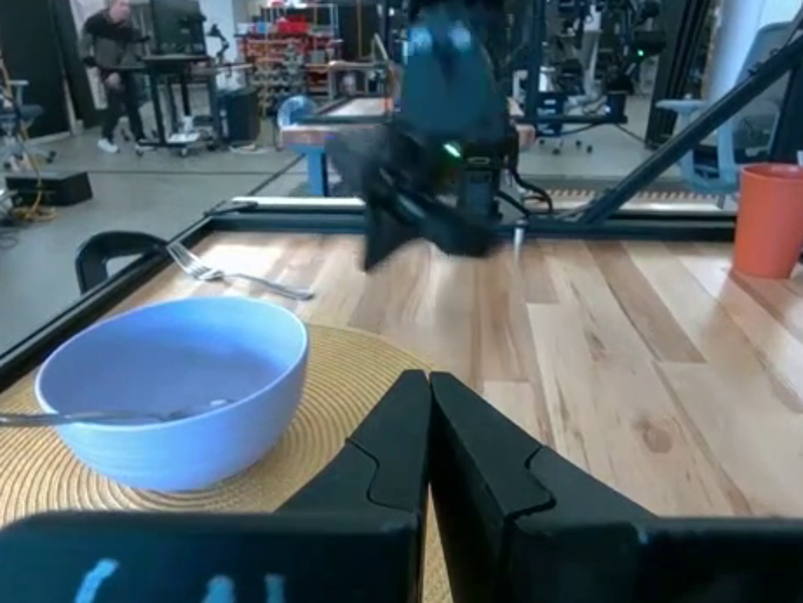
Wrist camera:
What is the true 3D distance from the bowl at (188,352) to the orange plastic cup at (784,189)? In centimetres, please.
61.8 cm.

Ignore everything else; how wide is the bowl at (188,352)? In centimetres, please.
14.2 cm.

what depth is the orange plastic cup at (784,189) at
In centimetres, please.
59.4 cm.

